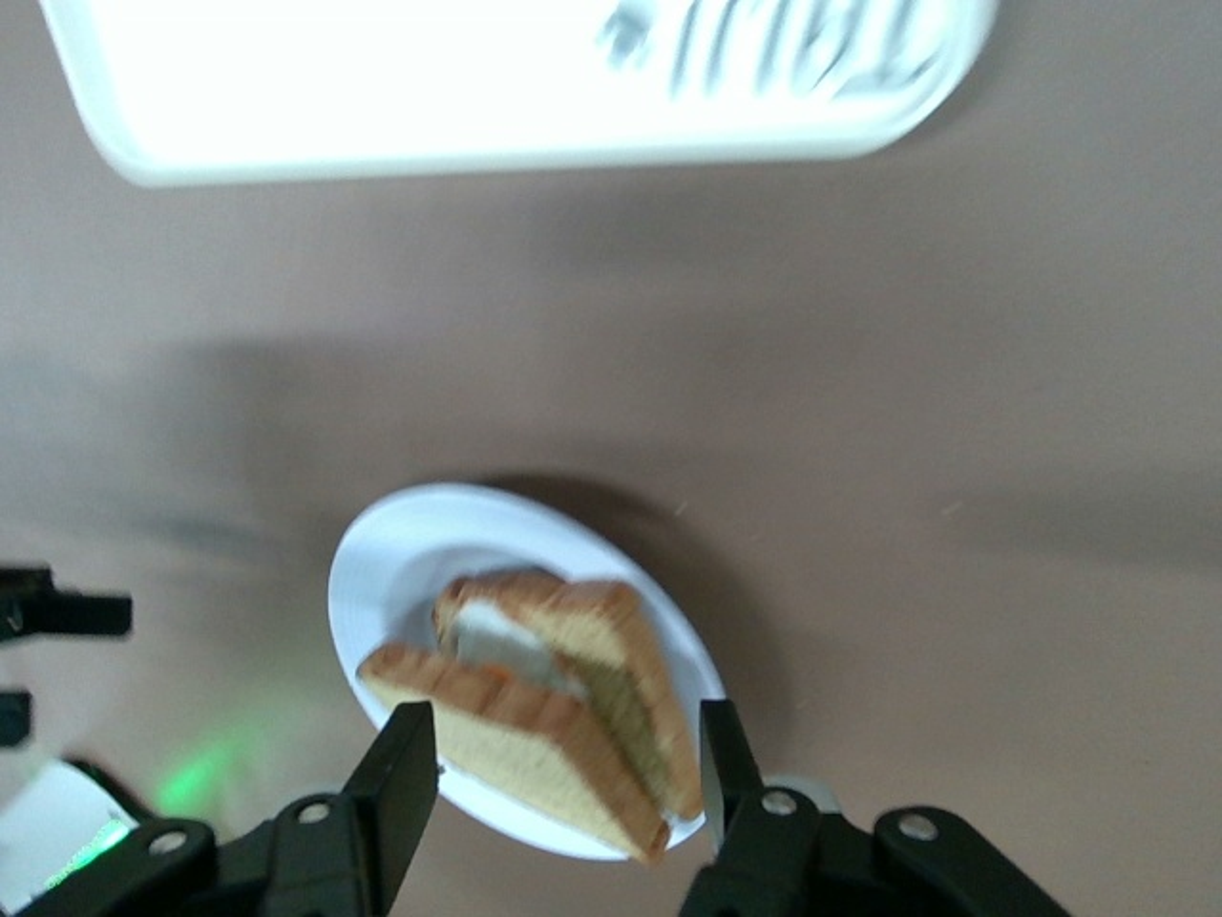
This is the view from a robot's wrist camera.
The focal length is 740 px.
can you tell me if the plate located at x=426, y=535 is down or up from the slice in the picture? up
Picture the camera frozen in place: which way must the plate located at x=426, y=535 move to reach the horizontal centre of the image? right
